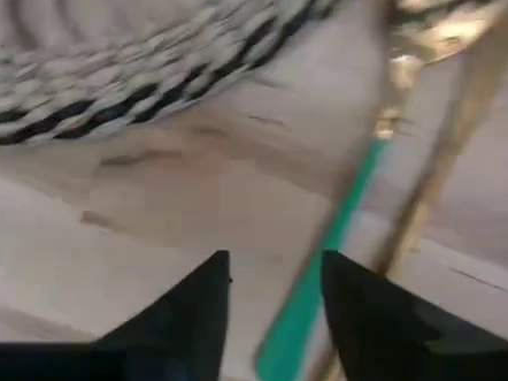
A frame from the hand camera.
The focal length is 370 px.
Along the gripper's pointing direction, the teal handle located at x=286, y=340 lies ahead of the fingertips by 0.035 m.
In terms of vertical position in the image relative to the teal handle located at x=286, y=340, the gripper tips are further up.
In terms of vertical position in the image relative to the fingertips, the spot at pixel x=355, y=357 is further down.
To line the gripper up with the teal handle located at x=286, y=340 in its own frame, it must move 0.059 m down.
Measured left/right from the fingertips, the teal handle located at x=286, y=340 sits 0.010 m right.
